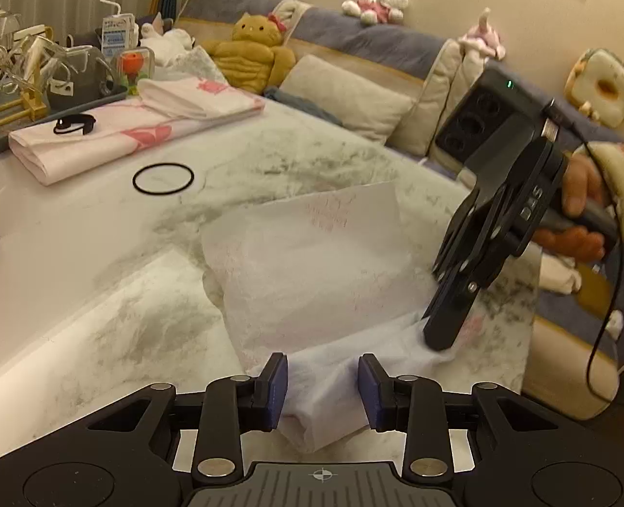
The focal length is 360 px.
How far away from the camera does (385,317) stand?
17.9cm

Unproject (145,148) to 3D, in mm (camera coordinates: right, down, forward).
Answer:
(-162, -105, 317)

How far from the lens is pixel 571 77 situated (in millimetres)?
1001

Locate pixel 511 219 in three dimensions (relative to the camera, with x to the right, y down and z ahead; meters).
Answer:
(0.104, -0.019, 0.169)

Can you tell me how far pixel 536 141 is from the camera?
0.593ft

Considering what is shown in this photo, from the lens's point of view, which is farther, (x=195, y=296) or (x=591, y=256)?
(x=591, y=256)

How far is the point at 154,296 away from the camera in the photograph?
7.60 inches

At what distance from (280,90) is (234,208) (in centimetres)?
117.2

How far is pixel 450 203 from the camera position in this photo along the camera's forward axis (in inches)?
14.11

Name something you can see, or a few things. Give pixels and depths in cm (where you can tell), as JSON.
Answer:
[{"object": "marble table", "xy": [80, 241], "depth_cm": 21.2}, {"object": "black ring", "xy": [162, 178]}, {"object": "shopping bag", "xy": [313, 260], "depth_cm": 17.4}]

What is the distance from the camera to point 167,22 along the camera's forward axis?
170.7cm

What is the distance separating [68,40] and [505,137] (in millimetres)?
2058

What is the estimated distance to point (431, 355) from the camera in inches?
7.04

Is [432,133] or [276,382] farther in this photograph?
[432,133]

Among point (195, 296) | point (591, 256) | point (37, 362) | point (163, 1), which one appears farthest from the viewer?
point (163, 1)

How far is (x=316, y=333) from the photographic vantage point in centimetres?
16.5

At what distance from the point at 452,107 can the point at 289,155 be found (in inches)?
43.52

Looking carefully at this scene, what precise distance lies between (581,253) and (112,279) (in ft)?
1.10
